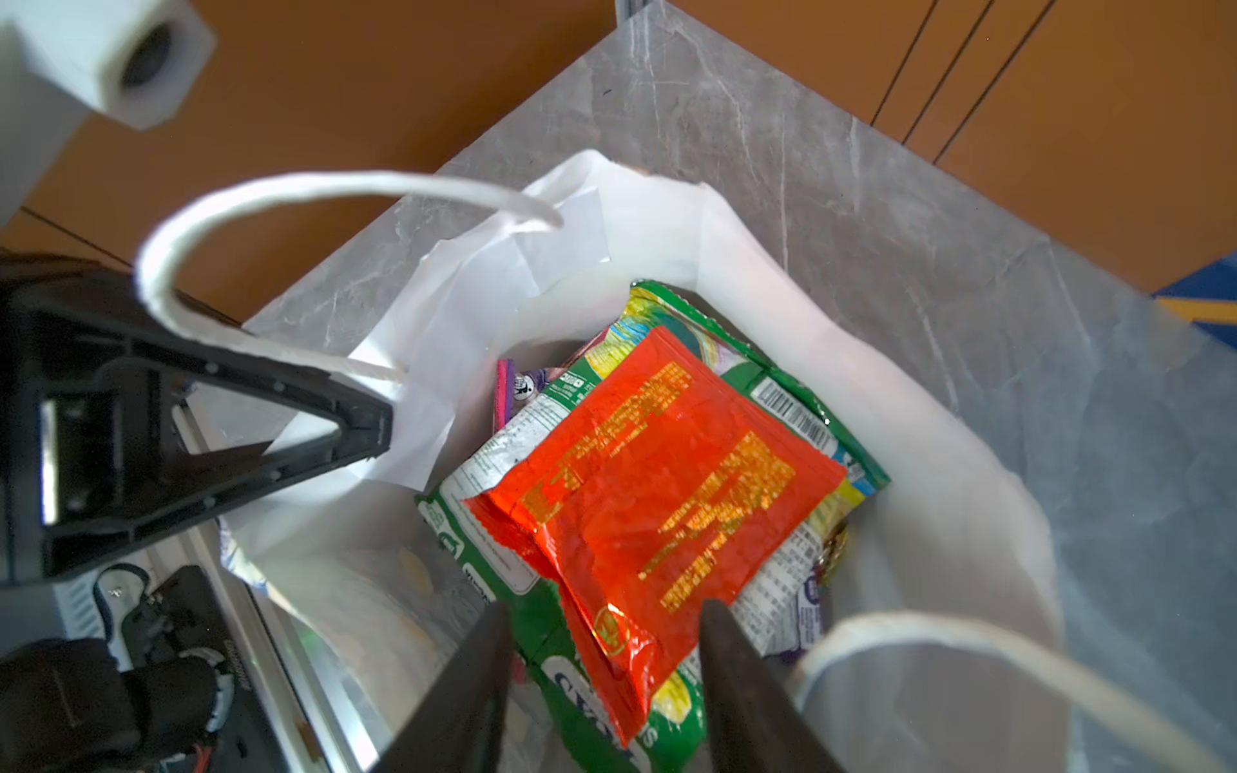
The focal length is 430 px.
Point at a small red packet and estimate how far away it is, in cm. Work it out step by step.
Pixel: (667, 487)
Edges: (538, 445), (730, 602)
Size in the image = √((730 - 538)² + (602 - 445)²) = 248 px
Physical size ≈ 8.3 cm
Distance from the camera = focal length · physical size / size in the image = 430 · 8.3 / 248 = 14.4 cm
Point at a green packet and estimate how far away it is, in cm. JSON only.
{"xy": [663, 747], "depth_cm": 13.0}
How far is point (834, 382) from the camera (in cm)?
15.4
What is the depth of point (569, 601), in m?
0.147
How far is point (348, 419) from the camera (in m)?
0.135
